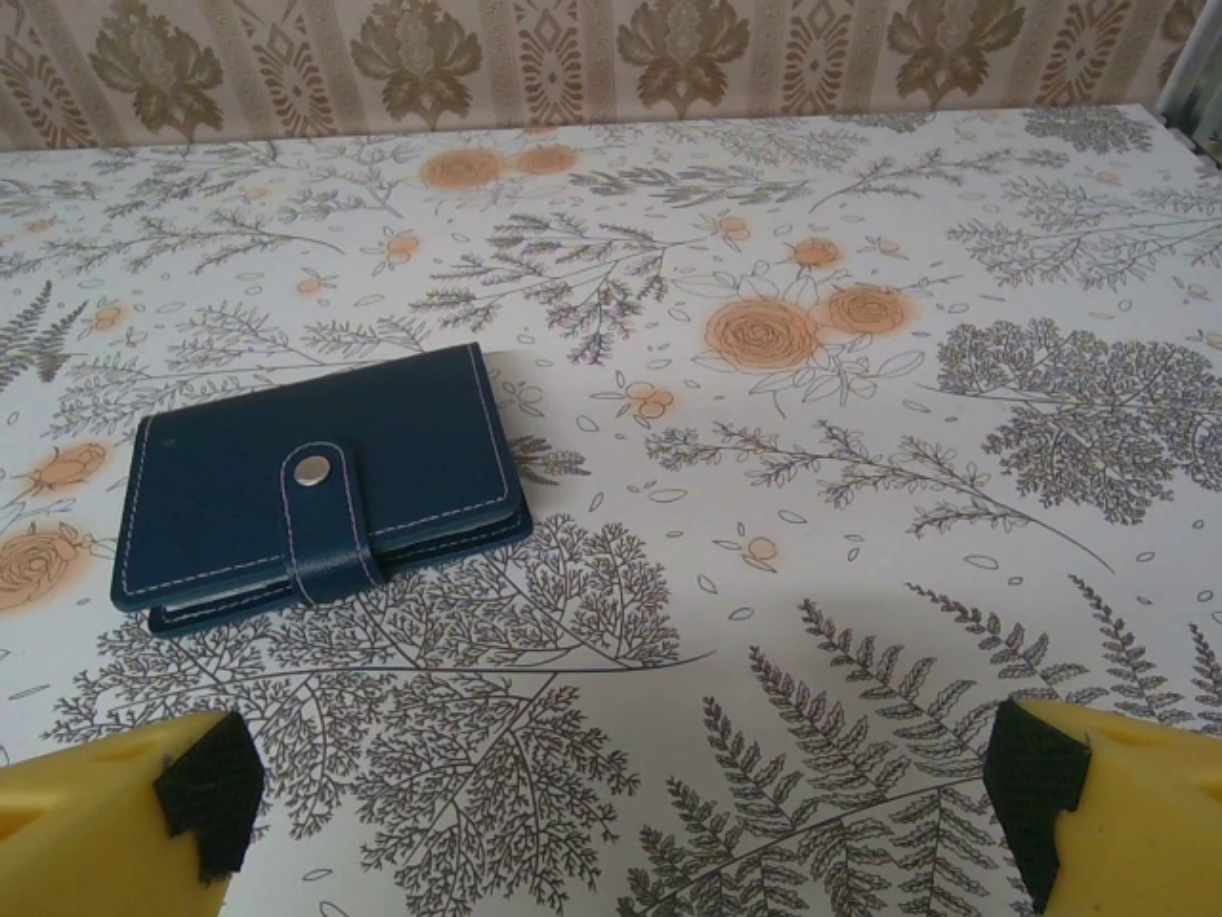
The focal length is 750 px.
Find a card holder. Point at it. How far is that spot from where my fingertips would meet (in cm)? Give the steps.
Where the fingertips would meet: pixel (626, 742), depth ≈ 9.3 cm
Card holder: pixel (291, 495), depth ≈ 19.8 cm
Ahead = object depth - fingertip depth = 19.8 - 9.3 = 10.5 cm
Right of the fingertips ≈ -8.8 cm
Down from the fingertips ≈ -2.6 cm
Straight-line distance = √(ahead² + right² + down²) = √(10.5² + (-8.8)² + (-2.6)²) = 13.9 cm
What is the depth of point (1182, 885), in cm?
6.5
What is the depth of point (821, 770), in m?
0.167
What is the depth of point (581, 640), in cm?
19.0
